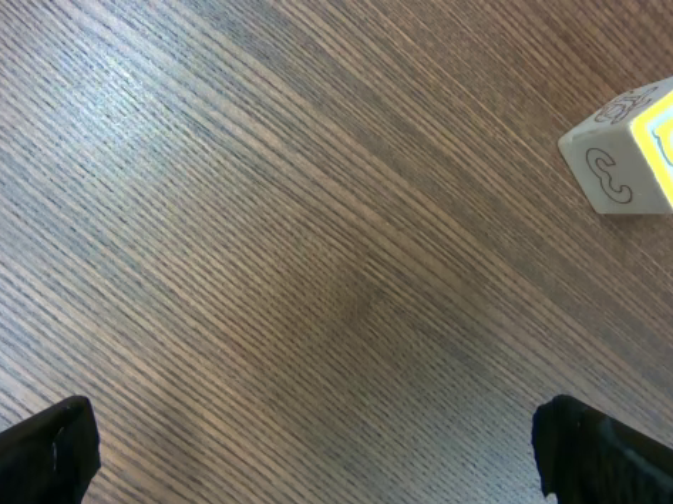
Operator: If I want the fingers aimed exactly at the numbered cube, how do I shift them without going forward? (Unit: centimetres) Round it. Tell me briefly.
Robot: Shift it 9 centimetres to the right and 4 centimetres up.
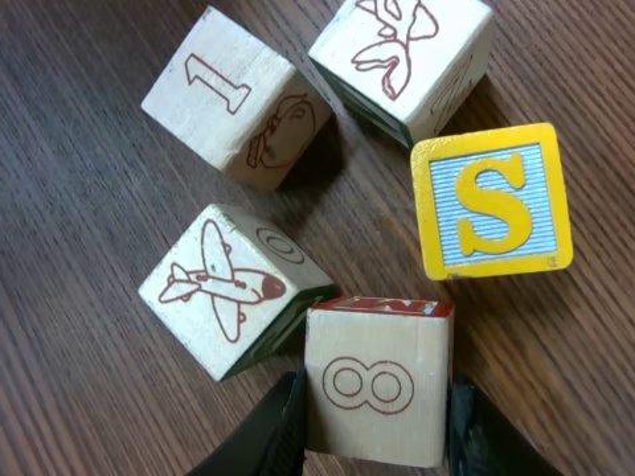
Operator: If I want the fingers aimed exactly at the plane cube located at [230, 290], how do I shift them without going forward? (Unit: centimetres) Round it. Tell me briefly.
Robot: Shift it 3 centimetres to the left and 2 centimetres up.
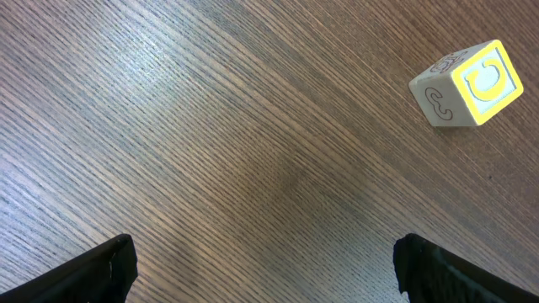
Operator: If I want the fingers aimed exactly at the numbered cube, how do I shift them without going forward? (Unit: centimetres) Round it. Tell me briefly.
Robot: Shift it 9 centimetres to the right and 4 centimetres up.
